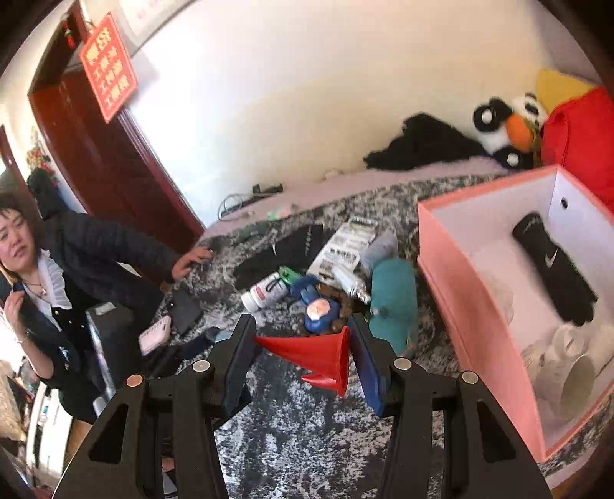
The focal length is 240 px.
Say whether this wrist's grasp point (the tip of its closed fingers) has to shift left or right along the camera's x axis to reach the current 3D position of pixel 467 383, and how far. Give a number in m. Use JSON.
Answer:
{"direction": "right", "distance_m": 0.058}

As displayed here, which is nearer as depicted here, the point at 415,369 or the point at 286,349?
the point at 415,369

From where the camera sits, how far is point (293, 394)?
27.8 cm

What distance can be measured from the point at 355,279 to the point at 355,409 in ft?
0.597

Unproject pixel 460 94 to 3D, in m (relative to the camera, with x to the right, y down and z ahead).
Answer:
(0.467, -0.487, 0.434)

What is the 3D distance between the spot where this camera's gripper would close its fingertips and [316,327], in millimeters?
193

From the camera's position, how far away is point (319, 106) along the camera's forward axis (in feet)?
1.927

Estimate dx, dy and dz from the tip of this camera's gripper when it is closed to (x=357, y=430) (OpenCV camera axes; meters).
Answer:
(0.064, 0.159, 0.085)

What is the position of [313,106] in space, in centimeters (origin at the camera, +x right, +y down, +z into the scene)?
(3.7, -45.9, 59.2)

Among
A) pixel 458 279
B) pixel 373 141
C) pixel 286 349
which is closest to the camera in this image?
pixel 286 349

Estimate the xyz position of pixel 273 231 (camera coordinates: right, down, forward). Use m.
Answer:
(-0.069, -0.073, 0.583)

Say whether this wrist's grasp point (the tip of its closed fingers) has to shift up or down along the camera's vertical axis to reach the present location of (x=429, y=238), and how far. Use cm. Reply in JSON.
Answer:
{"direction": "up", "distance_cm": 6.3}

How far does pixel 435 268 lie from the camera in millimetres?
259

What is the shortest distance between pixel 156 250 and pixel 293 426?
676 mm

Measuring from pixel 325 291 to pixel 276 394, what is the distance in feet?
0.554

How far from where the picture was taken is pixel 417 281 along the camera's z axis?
0.325 meters

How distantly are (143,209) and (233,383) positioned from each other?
194.3 centimetres

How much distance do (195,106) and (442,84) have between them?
2.628 ft

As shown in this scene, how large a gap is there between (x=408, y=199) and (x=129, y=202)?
6.024 feet

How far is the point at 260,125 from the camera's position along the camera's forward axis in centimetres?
66.5

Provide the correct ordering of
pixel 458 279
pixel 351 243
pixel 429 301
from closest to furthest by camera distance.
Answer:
pixel 458 279 → pixel 429 301 → pixel 351 243

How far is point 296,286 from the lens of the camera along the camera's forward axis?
0.369 m

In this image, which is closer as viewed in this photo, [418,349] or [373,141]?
[418,349]

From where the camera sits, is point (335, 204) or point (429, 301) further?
point (335, 204)

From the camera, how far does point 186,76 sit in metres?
0.548

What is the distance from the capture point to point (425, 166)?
1.742 ft

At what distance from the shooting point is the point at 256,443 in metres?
0.238
